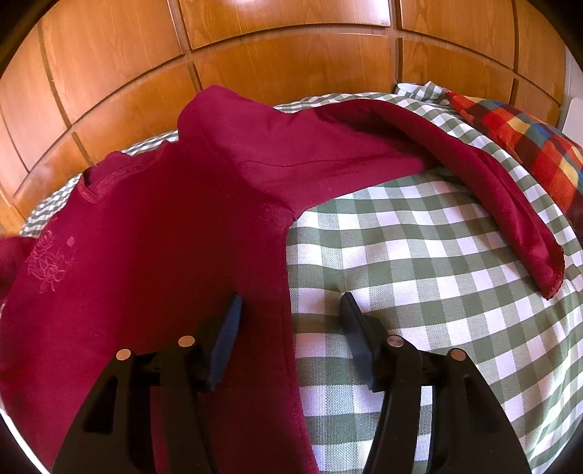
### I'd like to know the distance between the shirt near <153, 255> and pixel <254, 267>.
That's roughly 81 millimeters.

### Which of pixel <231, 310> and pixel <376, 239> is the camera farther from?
Probably pixel <376, 239>.

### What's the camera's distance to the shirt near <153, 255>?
Maybe 141 millimeters.

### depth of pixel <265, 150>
I'd say 175 millimeters.

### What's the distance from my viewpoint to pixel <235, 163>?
I'd say 169 millimeters.

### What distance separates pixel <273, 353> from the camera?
I'd say 94 millimeters.

